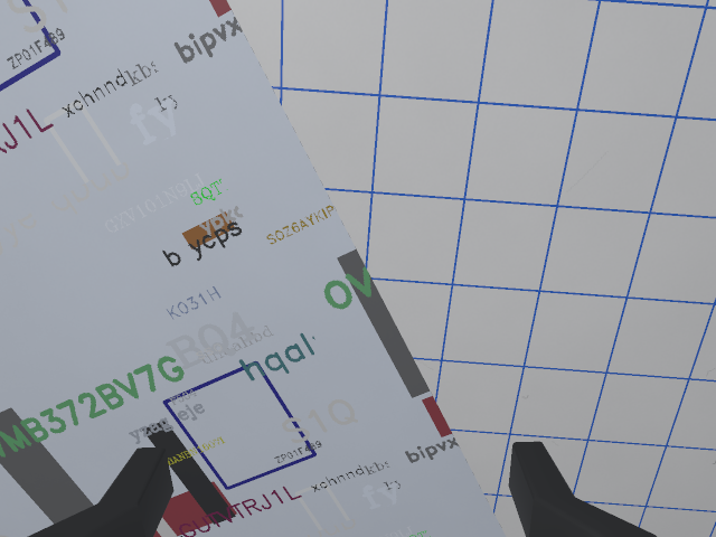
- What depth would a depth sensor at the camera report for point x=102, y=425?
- 19.8 centimeters
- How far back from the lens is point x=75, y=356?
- 18.8 centimeters
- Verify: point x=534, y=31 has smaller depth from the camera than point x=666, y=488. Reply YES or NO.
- YES
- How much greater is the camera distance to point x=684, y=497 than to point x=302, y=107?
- 4.6 centimeters
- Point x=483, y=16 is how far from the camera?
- 14.6 centimeters
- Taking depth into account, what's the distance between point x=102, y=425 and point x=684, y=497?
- 22.0 centimeters
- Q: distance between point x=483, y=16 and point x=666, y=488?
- 18.1 centimeters
